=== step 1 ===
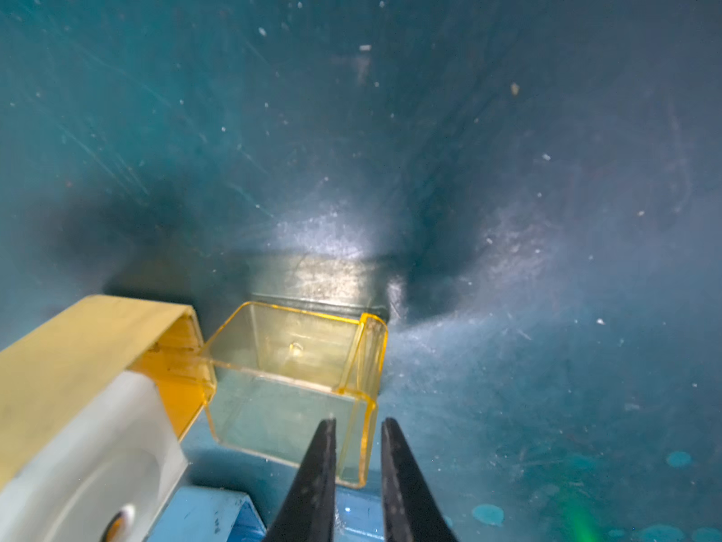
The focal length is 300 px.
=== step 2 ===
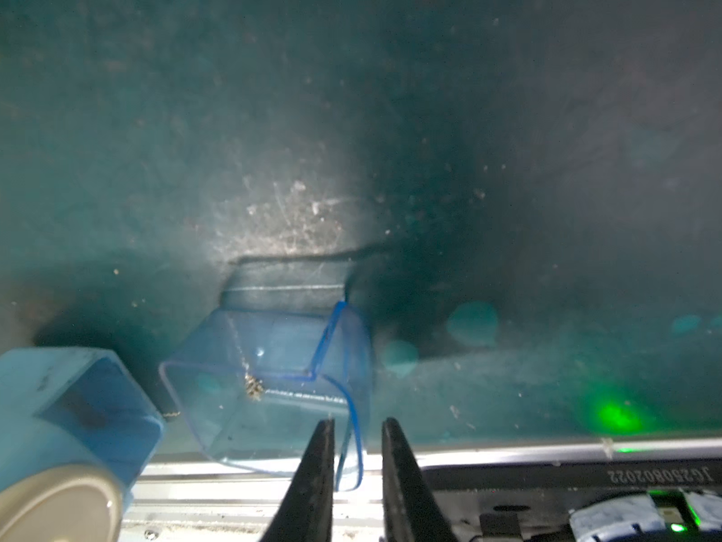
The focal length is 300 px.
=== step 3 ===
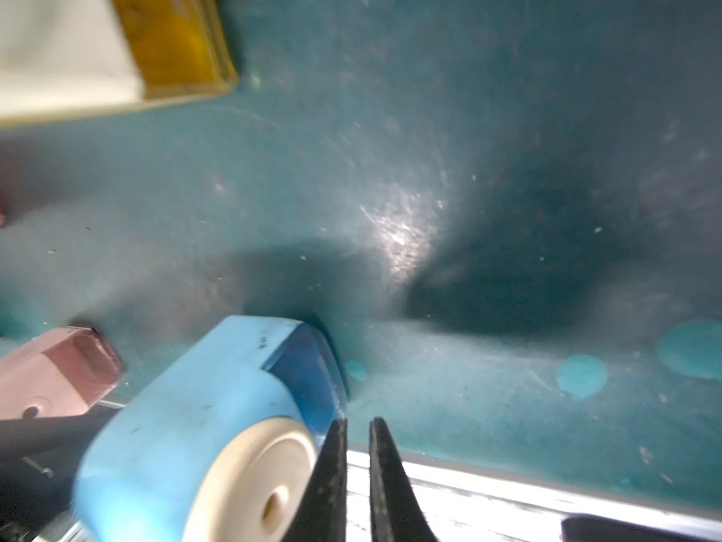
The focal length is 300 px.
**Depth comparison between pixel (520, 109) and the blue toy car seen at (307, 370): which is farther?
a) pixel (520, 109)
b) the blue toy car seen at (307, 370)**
b) the blue toy car seen at (307, 370)

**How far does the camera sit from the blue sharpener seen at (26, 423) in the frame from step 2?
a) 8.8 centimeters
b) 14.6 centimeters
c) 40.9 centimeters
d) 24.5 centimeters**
a) 8.8 centimeters

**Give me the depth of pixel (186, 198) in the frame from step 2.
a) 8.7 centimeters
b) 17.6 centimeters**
a) 8.7 centimeters

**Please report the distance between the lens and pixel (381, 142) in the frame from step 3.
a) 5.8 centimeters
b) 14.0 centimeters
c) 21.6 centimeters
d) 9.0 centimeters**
d) 9.0 centimeters

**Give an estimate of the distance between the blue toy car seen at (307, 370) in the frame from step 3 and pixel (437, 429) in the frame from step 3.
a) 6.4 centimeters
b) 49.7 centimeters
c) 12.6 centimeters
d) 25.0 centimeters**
a) 6.4 centimeters

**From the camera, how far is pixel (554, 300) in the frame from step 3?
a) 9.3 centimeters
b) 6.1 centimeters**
a) 9.3 centimeters

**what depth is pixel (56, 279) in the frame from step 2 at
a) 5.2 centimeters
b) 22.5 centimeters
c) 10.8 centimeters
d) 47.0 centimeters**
c) 10.8 centimeters

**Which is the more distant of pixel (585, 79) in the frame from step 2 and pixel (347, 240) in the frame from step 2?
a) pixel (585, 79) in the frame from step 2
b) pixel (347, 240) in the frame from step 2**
b) pixel (347, 240) in the frame from step 2

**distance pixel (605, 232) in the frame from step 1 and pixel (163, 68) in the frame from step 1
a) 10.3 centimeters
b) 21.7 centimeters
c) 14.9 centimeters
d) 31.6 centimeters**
c) 14.9 centimeters

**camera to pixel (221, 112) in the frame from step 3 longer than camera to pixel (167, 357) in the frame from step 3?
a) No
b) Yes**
a) No

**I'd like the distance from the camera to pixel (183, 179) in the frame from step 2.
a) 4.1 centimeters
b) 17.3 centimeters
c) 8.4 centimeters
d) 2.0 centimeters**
c) 8.4 centimeters

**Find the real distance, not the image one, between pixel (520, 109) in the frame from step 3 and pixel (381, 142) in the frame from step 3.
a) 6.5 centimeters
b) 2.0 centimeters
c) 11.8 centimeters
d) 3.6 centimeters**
d) 3.6 centimeters

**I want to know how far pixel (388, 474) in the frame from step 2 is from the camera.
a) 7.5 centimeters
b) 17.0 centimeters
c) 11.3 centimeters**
a) 7.5 centimeters

